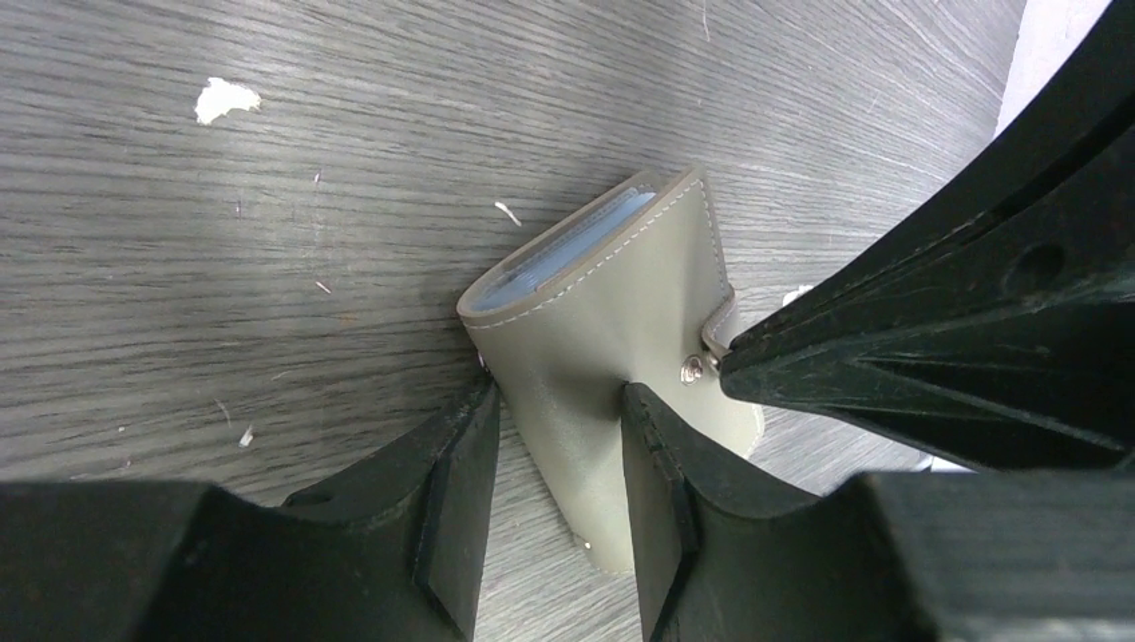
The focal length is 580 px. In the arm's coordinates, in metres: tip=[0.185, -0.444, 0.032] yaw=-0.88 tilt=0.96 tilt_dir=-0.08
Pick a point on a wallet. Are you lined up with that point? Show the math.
Wallet: at (601, 310)
Going straight down, the gripper lands at: (557, 393)
Error right in the picture ≈ 0.003 m
Error up in the picture ≈ 0.023 m
Picture right, in the arm's axes = (cos(yaw), sin(yaw)) = (cos(-0.88), sin(-0.88)) = (0.637, -0.771)
Picture up, in the arm's axes = (-sin(yaw), cos(yaw)) = (0.771, 0.637)
Move = error right × picture right + error up × picture up = 0.003 × (0.637, -0.771) + 0.023 × (0.771, 0.637) = (0.020, 0.012) m
New position = tip + move = (0.185, -0.444) + (0.020, 0.012) = (0.205, -0.432) m
Length of the move = √(0.020² + 0.012²) = 0.023 m
Lined up (within 0.02 m)? 0.023 ≥ 0.02, so no
